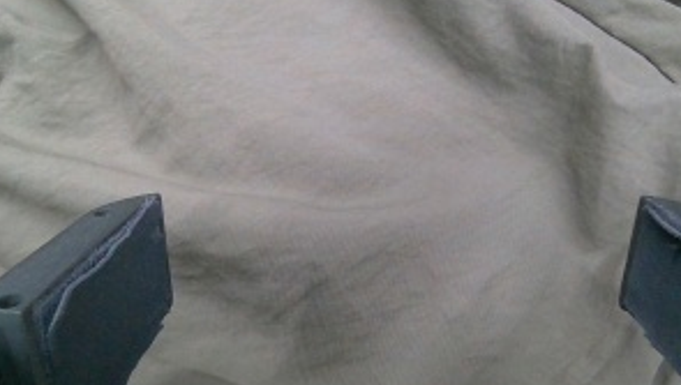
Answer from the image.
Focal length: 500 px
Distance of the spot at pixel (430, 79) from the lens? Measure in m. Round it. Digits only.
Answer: 0.18
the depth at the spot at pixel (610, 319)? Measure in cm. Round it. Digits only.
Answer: 13
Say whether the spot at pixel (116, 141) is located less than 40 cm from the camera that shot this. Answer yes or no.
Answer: yes
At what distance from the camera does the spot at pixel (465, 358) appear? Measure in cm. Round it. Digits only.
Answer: 13
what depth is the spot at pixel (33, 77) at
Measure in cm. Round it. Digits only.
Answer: 18
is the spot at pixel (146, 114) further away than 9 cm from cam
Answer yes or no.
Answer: yes
